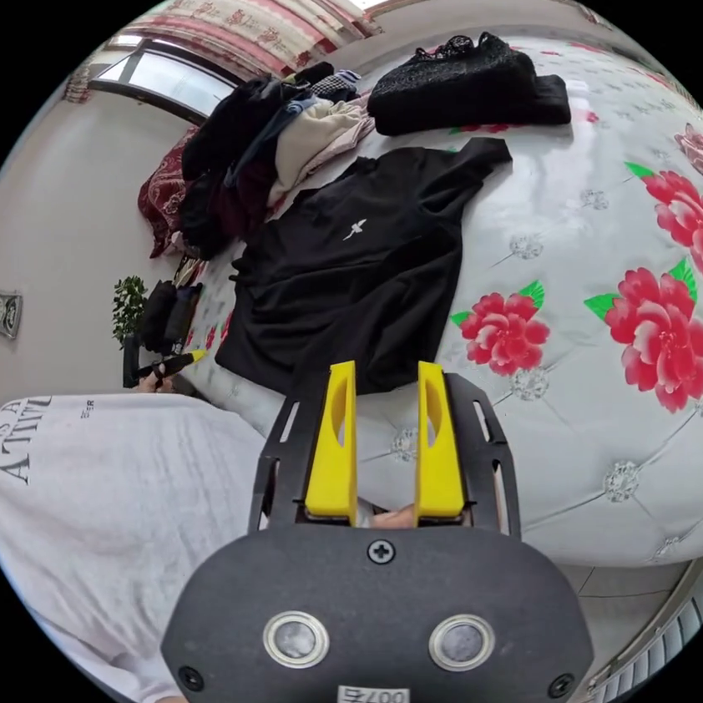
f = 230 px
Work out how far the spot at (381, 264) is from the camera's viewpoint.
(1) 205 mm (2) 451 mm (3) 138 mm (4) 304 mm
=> (4)
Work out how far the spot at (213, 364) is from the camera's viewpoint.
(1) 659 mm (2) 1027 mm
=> (1)
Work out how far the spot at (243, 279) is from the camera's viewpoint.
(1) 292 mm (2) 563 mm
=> (2)
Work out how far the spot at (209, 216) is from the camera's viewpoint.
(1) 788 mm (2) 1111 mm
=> (1)
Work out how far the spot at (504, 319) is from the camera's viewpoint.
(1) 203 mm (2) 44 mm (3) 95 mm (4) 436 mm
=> (1)
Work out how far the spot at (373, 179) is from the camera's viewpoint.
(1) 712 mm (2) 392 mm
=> (2)
